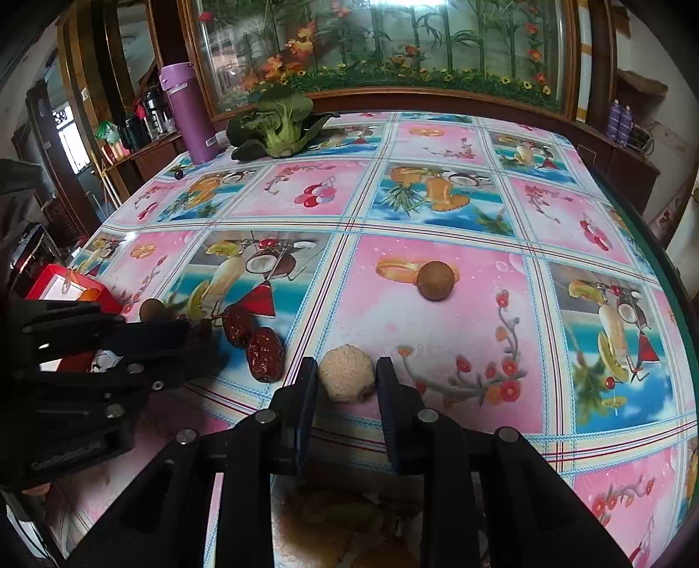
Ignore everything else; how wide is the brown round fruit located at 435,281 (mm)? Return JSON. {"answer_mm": 21}
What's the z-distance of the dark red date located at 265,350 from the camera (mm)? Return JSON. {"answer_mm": 130}
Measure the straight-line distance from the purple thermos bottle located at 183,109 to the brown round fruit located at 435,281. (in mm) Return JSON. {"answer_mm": 512}
